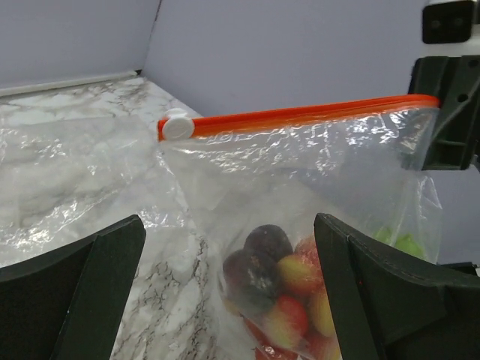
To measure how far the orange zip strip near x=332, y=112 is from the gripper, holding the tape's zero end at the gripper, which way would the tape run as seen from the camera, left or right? right
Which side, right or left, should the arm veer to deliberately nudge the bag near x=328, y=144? right
